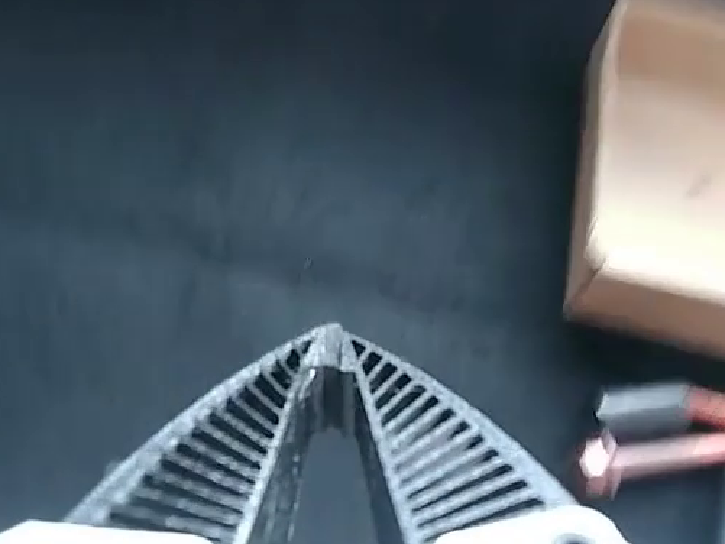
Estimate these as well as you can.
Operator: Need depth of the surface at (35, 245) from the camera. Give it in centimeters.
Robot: Roughly 24 cm.
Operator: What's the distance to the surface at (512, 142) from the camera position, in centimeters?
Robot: The camera is 28 cm from the surface at (512, 142).
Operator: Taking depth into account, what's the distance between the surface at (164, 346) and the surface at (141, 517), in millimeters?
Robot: Around 147 mm.
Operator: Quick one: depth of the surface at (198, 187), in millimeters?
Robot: Approximately 257 mm.
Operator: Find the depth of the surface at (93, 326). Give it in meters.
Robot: That's 0.23 m.
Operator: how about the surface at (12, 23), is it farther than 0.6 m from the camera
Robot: No
